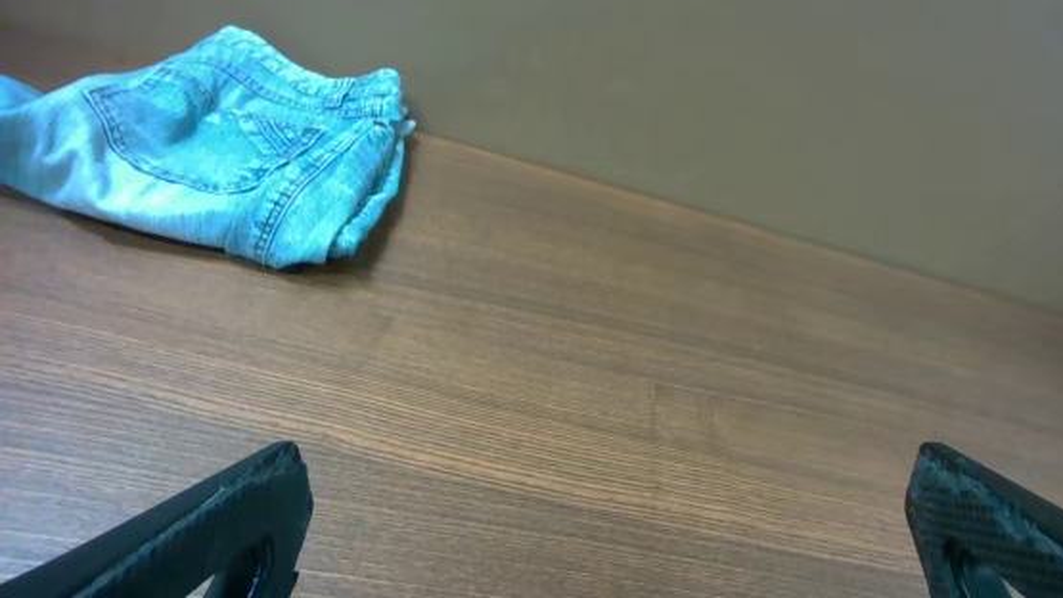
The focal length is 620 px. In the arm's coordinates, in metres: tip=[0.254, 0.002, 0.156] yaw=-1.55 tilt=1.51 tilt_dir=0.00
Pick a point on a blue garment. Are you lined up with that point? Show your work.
Blue garment: pixel (226, 150)
Going straight down, the gripper lands: below the picture
Gap right in the picture ≈ -0.231 m
Gap up in the picture ≈ 0.334 m
Picture right, in the arm's axes = (cos(yaw), sin(yaw)) = (cos(-1.55), sin(-1.55)) = (0.021, -1.000)
Picture up, in the arm's axes = (-sin(yaw), cos(yaw)) = (1.000, 0.021)
Move = gap right × picture right + gap up × picture up = -0.231 × (0.021, -1.000) + 0.334 × (1.000, 0.021) = (0.329, 0.238) m
New position = tip + move = (0.254, 0.002) + (0.329, 0.238) = (0.583, 0.240) m
Distance to move = √(0.329² + 0.238²) = 0.406 m
Lined up (within 0.02 m)? 0.406 ≥ 0.02, so no
